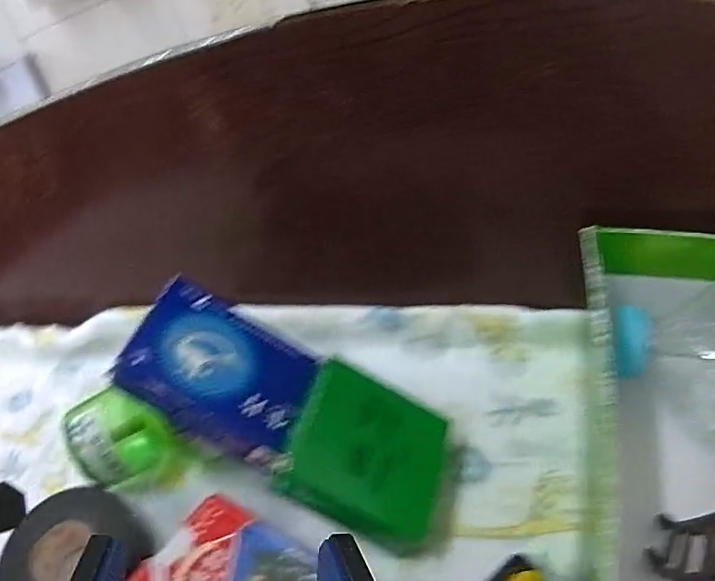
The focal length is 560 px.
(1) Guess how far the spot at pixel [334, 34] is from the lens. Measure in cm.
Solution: It's 21.3 cm away.
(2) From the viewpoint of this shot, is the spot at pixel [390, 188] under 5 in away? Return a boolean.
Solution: False
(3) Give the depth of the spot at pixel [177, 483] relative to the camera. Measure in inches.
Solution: Looks like 9.5 in.
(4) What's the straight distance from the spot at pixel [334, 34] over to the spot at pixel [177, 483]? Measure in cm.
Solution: approx 21.3 cm
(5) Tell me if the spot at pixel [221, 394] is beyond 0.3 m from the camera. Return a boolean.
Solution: False
